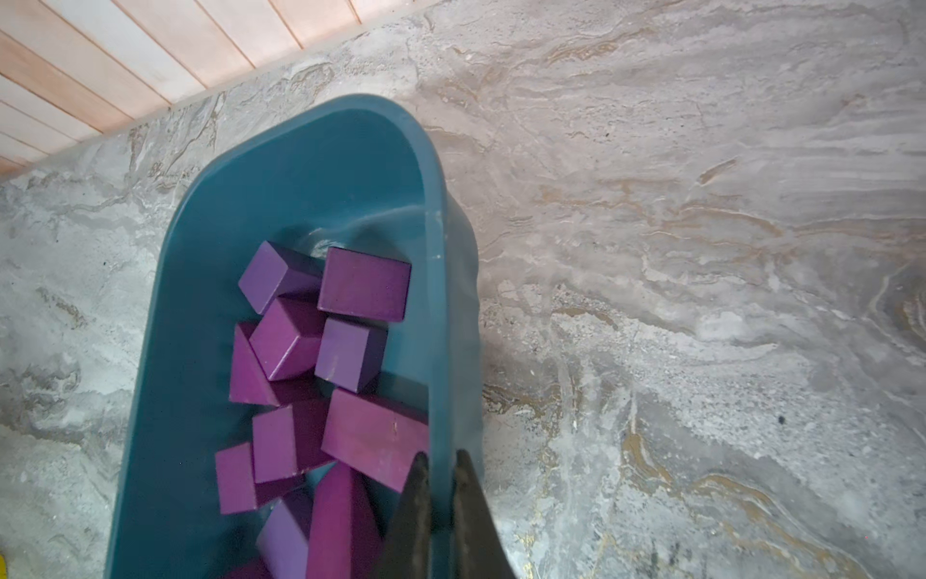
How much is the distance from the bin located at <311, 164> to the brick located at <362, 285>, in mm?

60 mm

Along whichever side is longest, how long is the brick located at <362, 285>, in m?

0.042 m

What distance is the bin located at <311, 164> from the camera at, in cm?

15.8 cm

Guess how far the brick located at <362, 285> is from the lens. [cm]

16.3 cm

